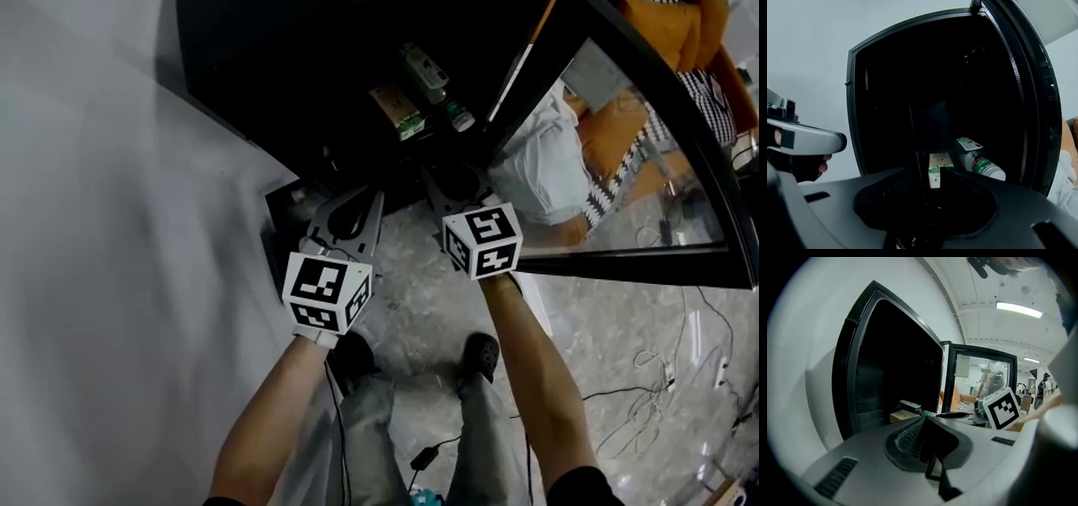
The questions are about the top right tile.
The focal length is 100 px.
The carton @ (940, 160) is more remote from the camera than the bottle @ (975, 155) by 1.5 inches.
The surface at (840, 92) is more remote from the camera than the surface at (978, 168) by 12.0 inches.
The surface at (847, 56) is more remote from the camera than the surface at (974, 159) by 11.6 inches.
